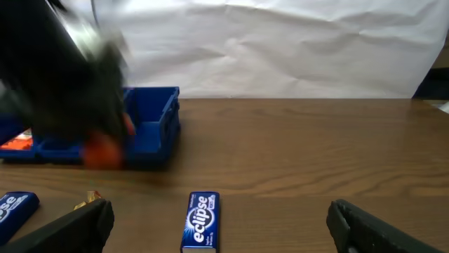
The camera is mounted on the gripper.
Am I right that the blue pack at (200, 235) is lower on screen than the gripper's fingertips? Yes.
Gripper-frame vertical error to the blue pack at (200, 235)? Down by 0.142 metres.
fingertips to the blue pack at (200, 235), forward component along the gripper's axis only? Approx. 0.087 metres.
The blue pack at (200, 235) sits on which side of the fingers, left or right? Left.
